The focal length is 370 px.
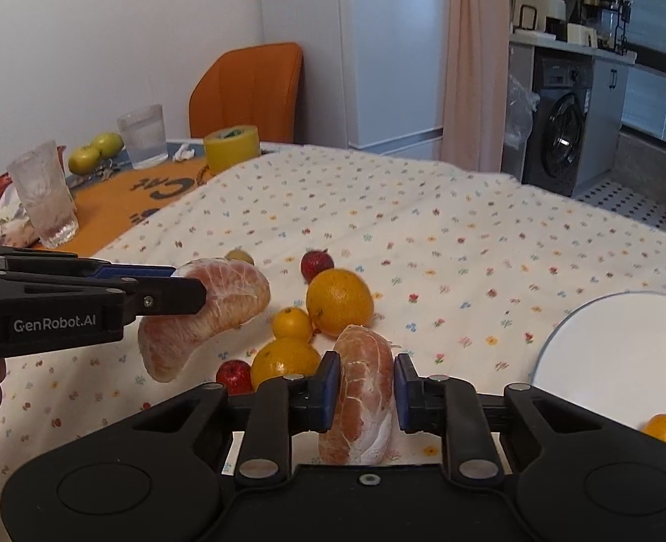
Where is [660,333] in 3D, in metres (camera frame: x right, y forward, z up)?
(0.205, 0.167, -0.040)

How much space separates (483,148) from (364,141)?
1.439 feet

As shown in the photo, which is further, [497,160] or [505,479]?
[497,160]

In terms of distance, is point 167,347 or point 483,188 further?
point 483,188

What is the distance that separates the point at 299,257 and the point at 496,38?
106.2 centimetres

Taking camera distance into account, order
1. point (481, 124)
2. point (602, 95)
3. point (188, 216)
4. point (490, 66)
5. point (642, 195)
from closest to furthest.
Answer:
point (188, 216)
point (490, 66)
point (481, 124)
point (602, 95)
point (642, 195)

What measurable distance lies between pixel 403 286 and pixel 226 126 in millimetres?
1080

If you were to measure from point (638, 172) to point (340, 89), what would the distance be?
222.8 cm

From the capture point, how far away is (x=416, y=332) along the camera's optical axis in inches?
9.23

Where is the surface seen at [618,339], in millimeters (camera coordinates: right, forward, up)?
(169, 173, -41)

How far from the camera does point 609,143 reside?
71.93 inches

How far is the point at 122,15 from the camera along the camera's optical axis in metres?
0.85

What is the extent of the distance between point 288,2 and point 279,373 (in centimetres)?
114.7

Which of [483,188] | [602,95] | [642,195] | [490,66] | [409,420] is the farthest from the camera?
[642,195]

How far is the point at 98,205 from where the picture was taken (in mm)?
483

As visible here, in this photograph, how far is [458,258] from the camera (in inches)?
11.53

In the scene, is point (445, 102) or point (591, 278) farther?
point (445, 102)

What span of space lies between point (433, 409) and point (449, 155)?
1.17 meters

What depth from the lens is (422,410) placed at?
0.303 feet

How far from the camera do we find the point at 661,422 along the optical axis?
0.12 meters

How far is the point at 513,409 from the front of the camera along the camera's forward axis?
0.08 metres

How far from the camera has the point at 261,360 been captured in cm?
19.5

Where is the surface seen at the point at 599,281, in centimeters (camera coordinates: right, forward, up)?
(21.6, 24.9, -0.9)
